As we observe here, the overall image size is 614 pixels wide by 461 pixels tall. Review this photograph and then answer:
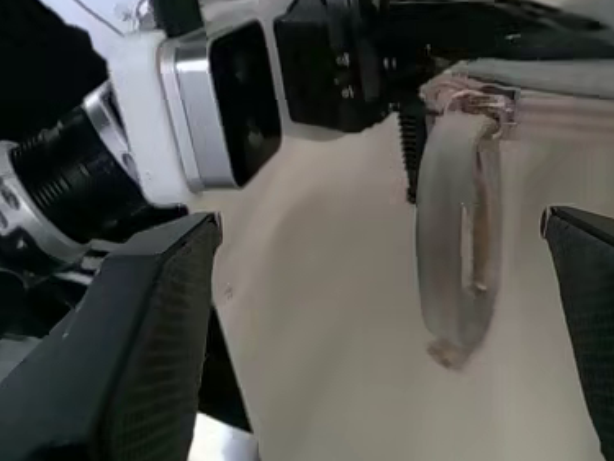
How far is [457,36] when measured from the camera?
185 millimetres

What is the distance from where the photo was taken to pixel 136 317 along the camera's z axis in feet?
0.227

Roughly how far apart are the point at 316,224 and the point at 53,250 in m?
0.119

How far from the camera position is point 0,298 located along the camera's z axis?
0.279m

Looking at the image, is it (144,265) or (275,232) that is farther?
(275,232)

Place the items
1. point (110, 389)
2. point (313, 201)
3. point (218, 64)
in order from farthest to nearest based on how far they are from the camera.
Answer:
point (313, 201), point (218, 64), point (110, 389)

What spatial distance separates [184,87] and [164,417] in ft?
0.402

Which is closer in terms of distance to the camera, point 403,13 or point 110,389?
point 110,389

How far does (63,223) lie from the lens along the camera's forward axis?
10.69 inches

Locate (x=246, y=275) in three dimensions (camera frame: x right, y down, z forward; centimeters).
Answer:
(-3.2, 2.4, 35.5)

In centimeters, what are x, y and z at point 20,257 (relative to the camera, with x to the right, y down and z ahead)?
(-11.8, 1.1, 27.7)

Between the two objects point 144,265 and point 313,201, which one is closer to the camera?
point 144,265

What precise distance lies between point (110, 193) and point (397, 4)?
5.59 inches

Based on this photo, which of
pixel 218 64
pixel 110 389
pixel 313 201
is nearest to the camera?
pixel 110 389

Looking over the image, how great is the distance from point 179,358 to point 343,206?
23.6cm

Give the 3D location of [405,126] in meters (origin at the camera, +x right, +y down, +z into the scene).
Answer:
(0.033, -0.035, 0.215)

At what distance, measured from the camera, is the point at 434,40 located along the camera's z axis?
0.617ft

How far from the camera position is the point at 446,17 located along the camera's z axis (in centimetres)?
18.5

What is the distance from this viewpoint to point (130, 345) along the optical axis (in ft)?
0.218

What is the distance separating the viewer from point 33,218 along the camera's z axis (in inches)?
10.56

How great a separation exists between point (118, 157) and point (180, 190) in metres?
0.075

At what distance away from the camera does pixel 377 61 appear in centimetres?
19.7
